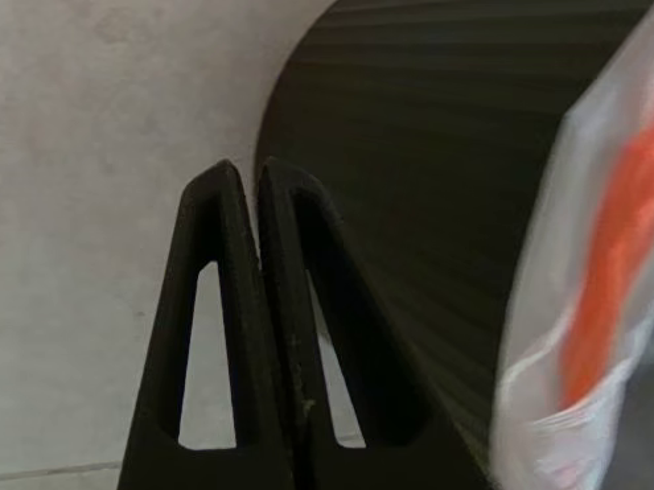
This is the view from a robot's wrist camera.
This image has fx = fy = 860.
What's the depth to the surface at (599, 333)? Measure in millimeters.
141mm
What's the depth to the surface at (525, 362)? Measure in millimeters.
148mm
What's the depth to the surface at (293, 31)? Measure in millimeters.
375mm
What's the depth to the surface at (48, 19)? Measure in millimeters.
325mm
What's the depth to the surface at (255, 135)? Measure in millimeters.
378mm
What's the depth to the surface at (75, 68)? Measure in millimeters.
334mm
